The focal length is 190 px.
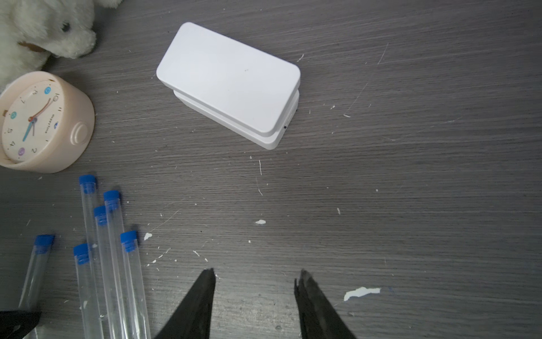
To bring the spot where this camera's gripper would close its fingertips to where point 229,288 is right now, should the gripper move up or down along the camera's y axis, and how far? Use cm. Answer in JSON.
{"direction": "down", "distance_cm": 6.6}

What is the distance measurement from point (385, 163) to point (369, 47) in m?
0.127

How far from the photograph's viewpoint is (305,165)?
208 millimetres

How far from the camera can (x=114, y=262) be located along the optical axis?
0.737 ft

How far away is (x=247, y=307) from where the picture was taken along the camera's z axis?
7.70 inches

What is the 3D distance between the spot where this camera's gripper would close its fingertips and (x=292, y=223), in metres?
0.110

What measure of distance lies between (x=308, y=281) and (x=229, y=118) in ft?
0.482

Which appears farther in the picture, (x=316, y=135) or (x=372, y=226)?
(x=316, y=135)

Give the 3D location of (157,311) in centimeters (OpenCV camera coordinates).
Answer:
(-11.7, 14.7, 21.3)

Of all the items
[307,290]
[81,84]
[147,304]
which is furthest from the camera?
[81,84]

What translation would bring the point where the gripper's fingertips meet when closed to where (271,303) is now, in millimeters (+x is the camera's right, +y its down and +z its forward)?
(10, 75, 97)

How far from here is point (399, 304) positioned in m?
0.171

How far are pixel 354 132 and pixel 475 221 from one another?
12.9 cm

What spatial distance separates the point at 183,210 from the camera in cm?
22.5

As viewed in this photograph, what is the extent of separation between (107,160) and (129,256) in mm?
121

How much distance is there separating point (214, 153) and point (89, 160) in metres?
0.179

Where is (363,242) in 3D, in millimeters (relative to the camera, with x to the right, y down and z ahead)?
(100, 65, 185)

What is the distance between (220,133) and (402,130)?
201 mm

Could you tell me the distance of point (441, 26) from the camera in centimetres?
20.7

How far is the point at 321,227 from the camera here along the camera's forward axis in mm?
195

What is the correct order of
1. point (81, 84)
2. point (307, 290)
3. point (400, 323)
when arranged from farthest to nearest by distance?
point (81, 84) → point (400, 323) → point (307, 290)

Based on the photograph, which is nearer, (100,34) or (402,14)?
(402,14)

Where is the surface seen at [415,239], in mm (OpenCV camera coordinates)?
(145, 60, 178)

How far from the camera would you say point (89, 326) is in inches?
8.56

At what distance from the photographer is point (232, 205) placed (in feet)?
0.707

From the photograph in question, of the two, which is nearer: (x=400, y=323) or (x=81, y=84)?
(x=400, y=323)

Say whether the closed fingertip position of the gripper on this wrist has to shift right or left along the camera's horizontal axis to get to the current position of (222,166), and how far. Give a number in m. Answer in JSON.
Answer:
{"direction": "left", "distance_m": 0.047}
